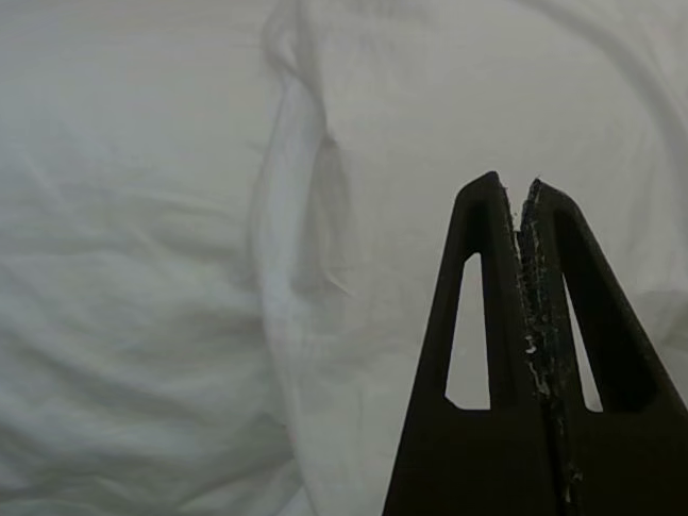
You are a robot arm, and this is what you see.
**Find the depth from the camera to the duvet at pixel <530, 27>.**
around 37.3 cm

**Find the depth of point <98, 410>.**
around 46.7 cm

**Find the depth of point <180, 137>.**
around 45.6 cm

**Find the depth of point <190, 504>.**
around 47.7 cm

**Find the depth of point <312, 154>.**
around 40.8 cm

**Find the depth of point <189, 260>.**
around 44.0 cm

